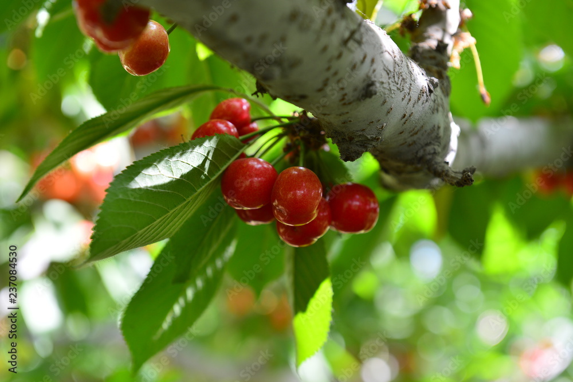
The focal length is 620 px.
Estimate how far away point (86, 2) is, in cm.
16.5
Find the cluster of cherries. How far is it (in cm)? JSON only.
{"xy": [286, 189], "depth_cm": 22.8}
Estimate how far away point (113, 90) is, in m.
0.317
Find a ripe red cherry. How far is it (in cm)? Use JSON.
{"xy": [296, 196], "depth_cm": 22.6}
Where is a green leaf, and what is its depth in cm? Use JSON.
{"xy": [113, 127], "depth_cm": 25.3}
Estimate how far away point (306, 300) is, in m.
0.280
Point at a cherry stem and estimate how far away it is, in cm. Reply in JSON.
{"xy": [267, 129], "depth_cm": 25.3}
